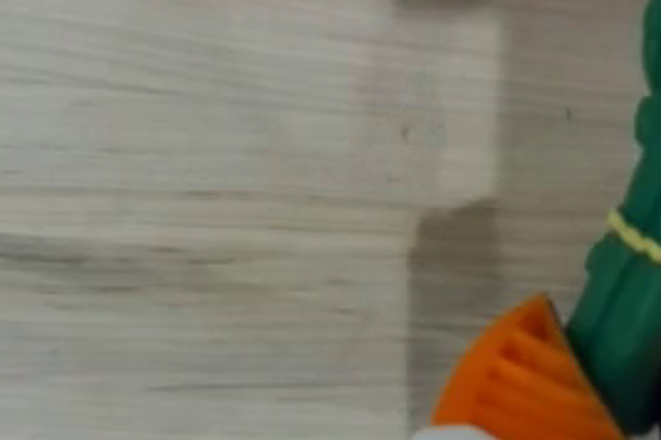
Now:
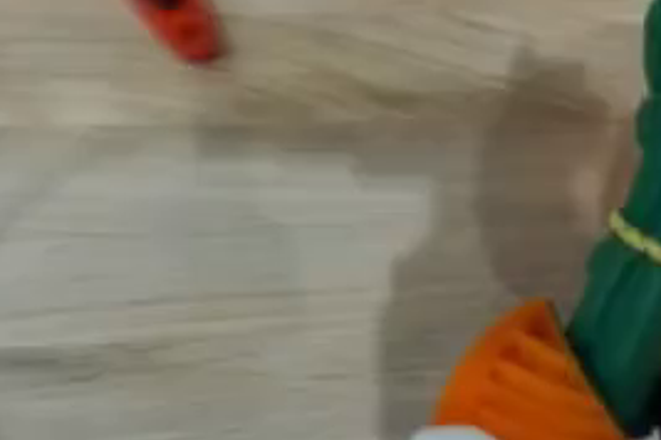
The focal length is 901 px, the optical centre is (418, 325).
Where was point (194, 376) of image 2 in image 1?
[261, 303]
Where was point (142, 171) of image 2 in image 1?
[212, 0]
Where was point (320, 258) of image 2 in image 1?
[455, 159]
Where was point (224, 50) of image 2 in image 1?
out of view
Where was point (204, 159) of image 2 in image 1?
out of view
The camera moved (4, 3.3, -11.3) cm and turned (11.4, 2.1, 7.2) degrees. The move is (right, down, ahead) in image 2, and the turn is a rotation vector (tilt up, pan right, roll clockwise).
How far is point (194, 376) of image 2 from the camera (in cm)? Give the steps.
Same point in image 1: (261, 303)
Lens distortion: small
Without the rotation = (261, 303) rotated by (-11.4, -2.1, -7.2) degrees = (234, 507)
Parallax in y = 507 - 376 = 131 px
Pixels from centre = 507 - 325 = 182 px
Depth = (focal length * move down - pixels from centre * move ahead) / parallax = (901 * 3.3 - 182 * (-11.3)) / 131 = (2973.3 - (-2056.6)) / 131 = 5029.9 / 131 = 38.4 cm
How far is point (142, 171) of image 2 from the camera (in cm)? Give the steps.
Same point in image 1: (212, 0)
Lens distortion: small
Without the rotation = (212, 0) rotated by (-11.4, -2.1, -7.2) degrees = (161, 218)
Parallax in y = 218 - 171 = 47 px
Pixels from centre = 218 - 325 = -107 px
Depth = (focal length * move down - pixels from centre * move ahead) / parallax = (901 * 3.3 - (-107) * (-11.3)) / 47 = (2973.3 - 1209.1) / 47 = 1764.2 / 47 = 37.5 cm
